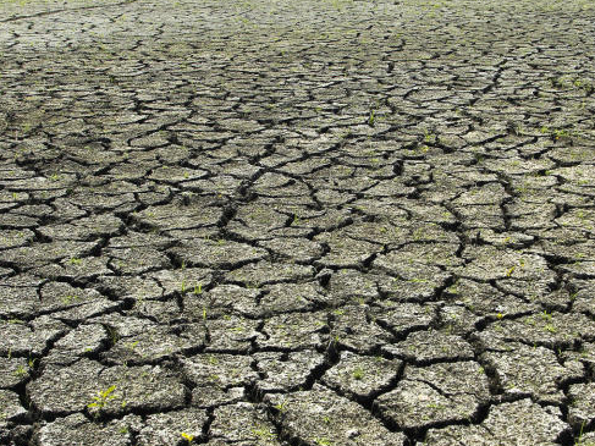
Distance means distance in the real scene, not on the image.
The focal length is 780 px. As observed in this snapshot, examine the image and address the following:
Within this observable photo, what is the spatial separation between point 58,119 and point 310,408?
13.3ft

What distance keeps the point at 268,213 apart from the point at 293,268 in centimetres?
66

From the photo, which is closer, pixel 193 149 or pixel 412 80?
pixel 193 149

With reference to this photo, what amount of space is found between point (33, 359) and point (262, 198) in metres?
1.69

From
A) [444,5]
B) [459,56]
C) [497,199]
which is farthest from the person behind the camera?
[444,5]

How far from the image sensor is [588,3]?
12.6 meters

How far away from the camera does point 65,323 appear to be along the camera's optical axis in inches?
114

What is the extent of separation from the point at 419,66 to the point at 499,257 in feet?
14.6

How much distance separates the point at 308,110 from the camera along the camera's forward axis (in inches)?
231

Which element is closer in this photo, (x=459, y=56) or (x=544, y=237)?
(x=544, y=237)

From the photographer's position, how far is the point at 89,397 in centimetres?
245

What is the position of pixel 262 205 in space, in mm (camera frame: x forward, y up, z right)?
(3997, 88, -176)

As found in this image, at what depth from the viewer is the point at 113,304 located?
119 inches

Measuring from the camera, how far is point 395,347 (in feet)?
8.73

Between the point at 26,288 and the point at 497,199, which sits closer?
the point at 26,288

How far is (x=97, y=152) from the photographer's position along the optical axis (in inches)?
195

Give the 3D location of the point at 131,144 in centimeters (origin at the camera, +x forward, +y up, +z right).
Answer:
(509, 50, -106)

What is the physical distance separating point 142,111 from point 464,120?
7.84 ft

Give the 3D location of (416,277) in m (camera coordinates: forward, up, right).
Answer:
(3.17, -0.23, 0.49)

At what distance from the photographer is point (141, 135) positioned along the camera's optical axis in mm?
5305

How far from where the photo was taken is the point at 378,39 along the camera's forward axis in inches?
359

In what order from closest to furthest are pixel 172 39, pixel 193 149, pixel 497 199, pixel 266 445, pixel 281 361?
pixel 266 445
pixel 281 361
pixel 497 199
pixel 193 149
pixel 172 39

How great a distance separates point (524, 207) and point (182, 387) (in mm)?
2135
